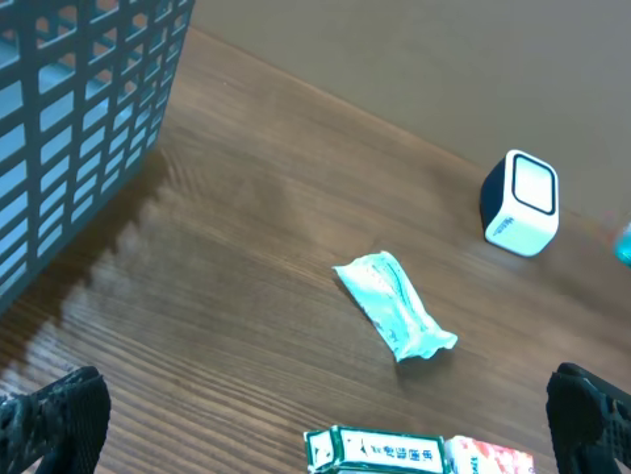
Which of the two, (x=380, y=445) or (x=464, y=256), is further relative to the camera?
(x=464, y=256)

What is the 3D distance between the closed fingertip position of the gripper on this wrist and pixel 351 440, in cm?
23.6

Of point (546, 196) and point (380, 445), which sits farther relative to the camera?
point (546, 196)

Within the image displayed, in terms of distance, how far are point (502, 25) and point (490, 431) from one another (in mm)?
510

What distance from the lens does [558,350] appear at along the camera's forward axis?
48.8 centimetres

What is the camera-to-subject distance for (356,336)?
0.399 metres

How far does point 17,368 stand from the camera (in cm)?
28.5

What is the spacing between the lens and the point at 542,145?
0.667m

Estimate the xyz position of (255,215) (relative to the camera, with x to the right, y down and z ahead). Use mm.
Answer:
(-62, -23, 452)

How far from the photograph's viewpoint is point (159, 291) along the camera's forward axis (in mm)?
357

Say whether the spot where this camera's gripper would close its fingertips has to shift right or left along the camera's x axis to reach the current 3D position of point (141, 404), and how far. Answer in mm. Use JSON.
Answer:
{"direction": "left", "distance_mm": 123}

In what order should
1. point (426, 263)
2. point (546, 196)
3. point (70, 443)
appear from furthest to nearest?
point (546, 196), point (426, 263), point (70, 443)

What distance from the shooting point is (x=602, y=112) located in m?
0.612

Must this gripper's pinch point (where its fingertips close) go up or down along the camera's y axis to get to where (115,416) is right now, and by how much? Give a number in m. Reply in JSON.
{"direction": "down", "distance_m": 0.086}

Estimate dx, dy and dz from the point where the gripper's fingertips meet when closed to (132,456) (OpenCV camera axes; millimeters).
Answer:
(-120, 107, 181)

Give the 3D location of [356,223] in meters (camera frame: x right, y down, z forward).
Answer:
(0.049, -0.016, 0.505)

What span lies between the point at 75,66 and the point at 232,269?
0.217 m

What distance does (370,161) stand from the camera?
1.974ft

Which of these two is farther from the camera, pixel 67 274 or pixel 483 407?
pixel 483 407

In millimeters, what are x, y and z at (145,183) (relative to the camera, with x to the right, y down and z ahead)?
(-167, -52, 425)

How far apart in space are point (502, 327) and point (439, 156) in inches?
12.27

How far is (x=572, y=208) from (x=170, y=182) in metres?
0.667

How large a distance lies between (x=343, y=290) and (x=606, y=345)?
14.41 inches

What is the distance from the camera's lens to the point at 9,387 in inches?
10.88

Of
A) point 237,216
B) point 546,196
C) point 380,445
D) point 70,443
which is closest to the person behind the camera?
point 70,443

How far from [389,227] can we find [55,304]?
1.162 ft

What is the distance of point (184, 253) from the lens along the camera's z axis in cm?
39.0
